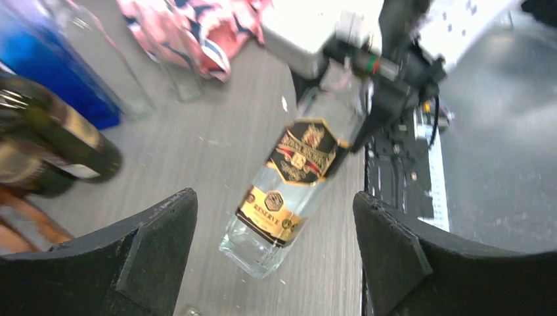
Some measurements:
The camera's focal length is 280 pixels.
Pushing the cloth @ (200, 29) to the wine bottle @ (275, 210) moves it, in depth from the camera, closer
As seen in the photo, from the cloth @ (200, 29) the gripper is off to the right.
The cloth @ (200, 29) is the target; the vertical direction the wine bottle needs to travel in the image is up.
